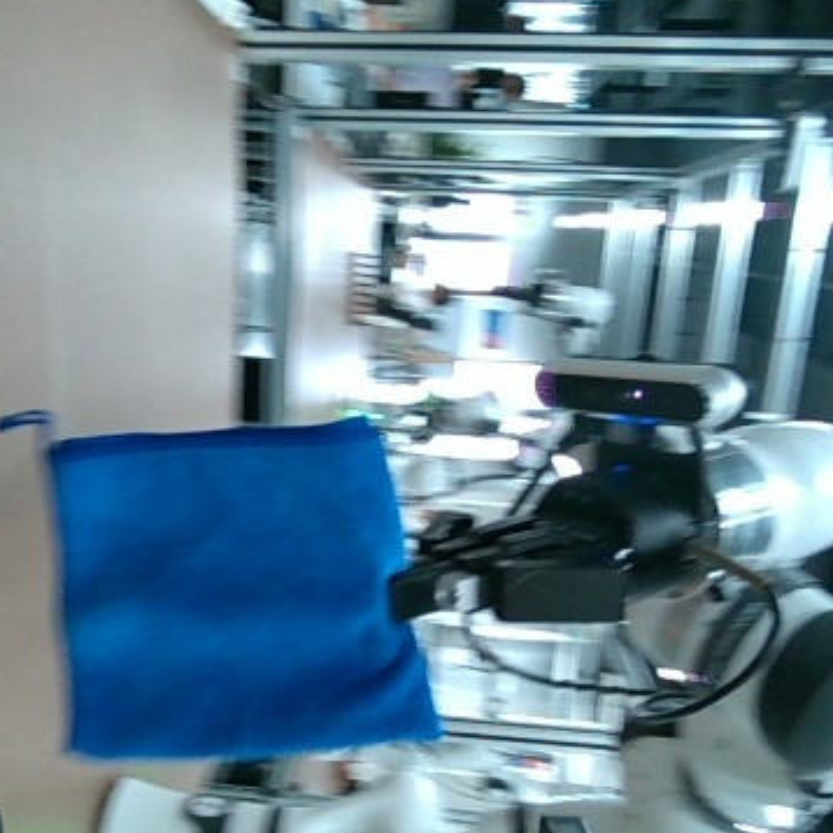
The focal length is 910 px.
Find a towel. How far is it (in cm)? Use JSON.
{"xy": [231, 554], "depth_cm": 38.4}
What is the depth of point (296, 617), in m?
0.383
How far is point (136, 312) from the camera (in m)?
1.016
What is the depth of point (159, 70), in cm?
105.1
